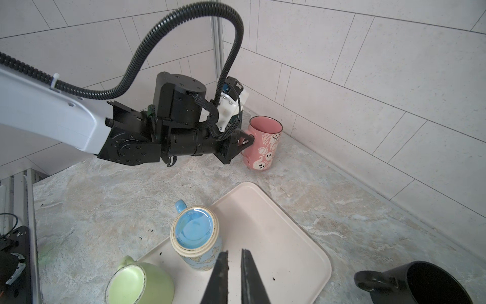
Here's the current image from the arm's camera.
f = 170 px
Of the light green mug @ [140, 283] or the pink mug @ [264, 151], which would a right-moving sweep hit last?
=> The pink mug
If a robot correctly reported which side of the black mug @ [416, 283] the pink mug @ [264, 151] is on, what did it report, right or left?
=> Left
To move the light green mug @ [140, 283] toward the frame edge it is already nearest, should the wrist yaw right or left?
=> Right
